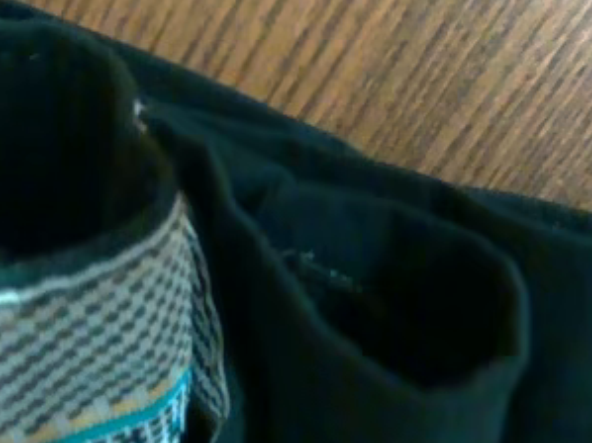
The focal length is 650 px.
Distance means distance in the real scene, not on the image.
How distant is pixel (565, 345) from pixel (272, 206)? About 4.0 centimeters
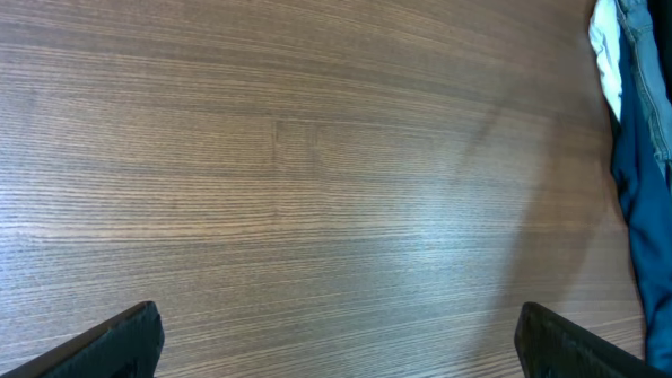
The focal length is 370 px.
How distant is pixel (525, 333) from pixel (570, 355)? About 1.8 centimeters
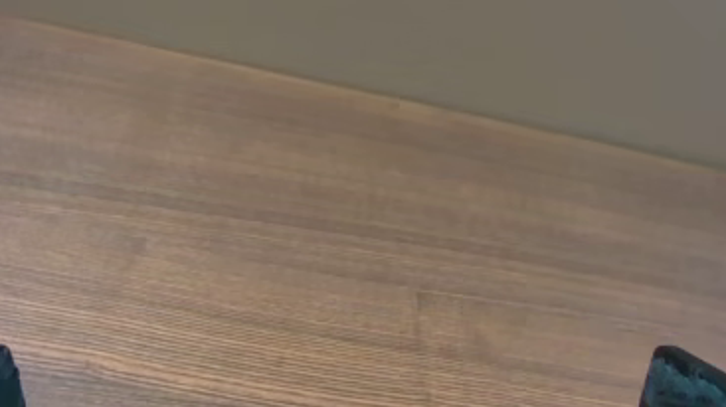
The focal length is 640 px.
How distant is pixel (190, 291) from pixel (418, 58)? About 34.8 centimeters
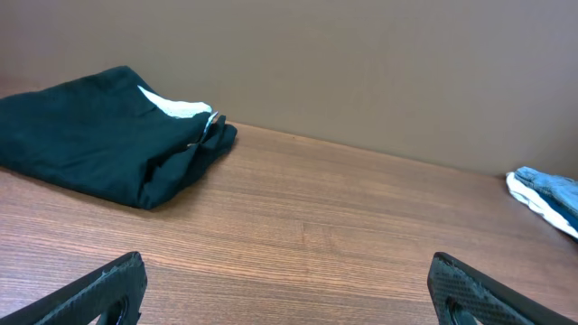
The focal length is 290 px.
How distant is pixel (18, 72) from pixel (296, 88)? About 51.9 centimeters
